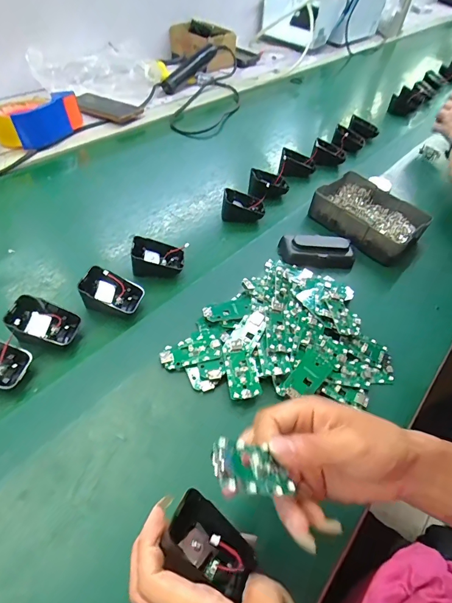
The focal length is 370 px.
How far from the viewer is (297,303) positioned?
453mm

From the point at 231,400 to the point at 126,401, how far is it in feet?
0.342

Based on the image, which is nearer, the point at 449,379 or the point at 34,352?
the point at 34,352

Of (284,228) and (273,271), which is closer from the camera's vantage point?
(273,271)

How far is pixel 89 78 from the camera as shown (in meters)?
0.845

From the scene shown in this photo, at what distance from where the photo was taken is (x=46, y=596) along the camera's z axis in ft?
0.872

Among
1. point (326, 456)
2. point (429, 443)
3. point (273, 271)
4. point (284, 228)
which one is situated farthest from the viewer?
point (284, 228)

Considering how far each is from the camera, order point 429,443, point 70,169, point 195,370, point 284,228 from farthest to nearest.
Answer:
point 70,169, point 284,228, point 195,370, point 429,443

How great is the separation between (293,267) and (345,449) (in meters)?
0.311

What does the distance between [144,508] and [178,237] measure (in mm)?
357

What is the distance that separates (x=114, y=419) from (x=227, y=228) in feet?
1.114

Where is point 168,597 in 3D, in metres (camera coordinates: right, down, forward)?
(-0.032, 0.165, 0.205)

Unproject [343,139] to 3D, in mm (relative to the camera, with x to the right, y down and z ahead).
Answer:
(240, -331, 753)

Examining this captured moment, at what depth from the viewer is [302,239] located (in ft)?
1.697

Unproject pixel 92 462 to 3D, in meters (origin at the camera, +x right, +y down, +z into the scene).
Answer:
(-0.118, 0.143, 0.325)

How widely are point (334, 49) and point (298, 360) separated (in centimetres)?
147.0

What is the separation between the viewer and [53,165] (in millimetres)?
722

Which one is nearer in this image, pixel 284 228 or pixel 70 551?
pixel 70 551

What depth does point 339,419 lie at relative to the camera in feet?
0.888

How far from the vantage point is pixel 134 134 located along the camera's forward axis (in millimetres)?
793

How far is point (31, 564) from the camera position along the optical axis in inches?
10.88

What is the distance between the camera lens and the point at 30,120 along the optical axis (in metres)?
0.642
